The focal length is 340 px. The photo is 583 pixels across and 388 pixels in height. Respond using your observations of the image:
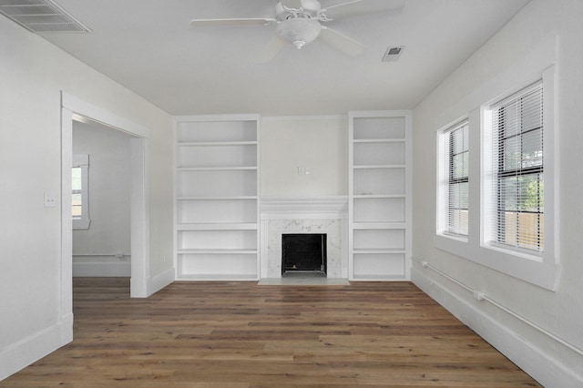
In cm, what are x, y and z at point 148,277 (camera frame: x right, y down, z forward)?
(-191, 112, 459)

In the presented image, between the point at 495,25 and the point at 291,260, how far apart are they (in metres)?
4.20

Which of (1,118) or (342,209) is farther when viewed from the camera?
(342,209)

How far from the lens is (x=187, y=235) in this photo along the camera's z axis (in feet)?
18.6

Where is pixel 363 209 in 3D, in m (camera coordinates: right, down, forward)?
(1.15, 0.24, 5.49)

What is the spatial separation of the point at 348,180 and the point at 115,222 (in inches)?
155

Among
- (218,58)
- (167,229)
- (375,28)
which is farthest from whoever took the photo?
(167,229)

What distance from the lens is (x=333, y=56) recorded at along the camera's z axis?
10.5 feet

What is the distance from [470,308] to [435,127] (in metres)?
2.13

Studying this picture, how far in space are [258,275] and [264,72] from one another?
314cm

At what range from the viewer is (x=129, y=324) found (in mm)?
3525

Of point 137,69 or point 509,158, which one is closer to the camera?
point 509,158

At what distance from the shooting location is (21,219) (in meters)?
2.61

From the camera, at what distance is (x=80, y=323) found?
3555 millimetres

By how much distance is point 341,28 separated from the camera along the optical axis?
8.77 ft

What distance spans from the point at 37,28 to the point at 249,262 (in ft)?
13.2

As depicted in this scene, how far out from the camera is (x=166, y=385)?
2352 mm

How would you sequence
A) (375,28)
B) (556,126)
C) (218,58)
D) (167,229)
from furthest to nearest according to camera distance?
(167,229), (218,58), (375,28), (556,126)

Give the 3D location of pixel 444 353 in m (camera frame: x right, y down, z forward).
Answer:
(1.24, 1.30, 2.79)

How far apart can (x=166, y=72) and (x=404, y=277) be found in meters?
4.34

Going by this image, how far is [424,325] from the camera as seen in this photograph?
3422 millimetres

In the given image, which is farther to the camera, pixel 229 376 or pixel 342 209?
pixel 342 209

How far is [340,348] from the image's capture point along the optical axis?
114 inches
